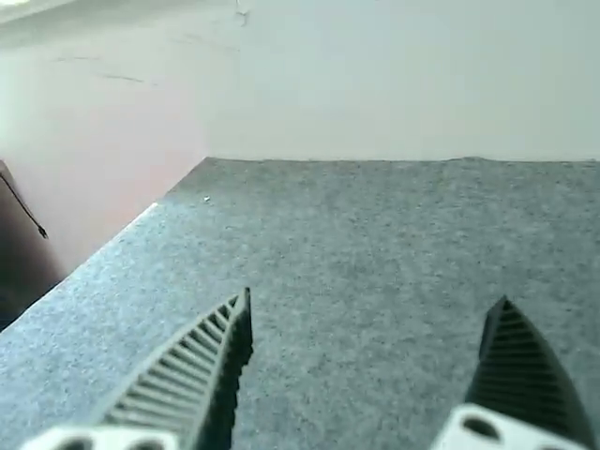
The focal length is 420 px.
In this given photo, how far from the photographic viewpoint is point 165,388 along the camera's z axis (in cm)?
8.6

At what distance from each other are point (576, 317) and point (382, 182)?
0.776 ft

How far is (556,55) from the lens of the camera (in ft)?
1.25

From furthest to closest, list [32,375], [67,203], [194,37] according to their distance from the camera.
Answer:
1. [67,203]
2. [194,37]
3. [32,375]

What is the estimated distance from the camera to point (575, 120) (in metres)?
0.40

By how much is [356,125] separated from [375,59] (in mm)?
78

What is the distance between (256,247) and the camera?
16.54 inches

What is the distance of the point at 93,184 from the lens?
0.80 meters

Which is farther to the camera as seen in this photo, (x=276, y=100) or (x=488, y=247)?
(x=276, y=100)

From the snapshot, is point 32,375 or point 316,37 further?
point 316,37

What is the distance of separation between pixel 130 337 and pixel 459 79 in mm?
393

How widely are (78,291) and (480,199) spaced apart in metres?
0.40

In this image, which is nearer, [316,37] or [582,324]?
[582,324]

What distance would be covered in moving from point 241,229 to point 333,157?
166mm

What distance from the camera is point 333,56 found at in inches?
18.48

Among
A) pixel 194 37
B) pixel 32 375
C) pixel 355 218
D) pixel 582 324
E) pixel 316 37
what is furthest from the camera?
pixel 194 37

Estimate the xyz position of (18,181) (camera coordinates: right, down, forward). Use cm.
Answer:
(-59.9, -9.6, 90.9)

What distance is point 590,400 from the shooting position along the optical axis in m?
0.23

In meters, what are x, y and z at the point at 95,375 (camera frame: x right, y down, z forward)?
(-0.156, 0.115, 0.327)

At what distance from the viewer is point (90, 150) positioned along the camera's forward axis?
29.31 inches

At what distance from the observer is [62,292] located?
431mm

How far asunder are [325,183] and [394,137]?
95mm

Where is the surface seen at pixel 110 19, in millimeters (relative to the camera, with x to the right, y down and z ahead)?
(-251, -277, 569)
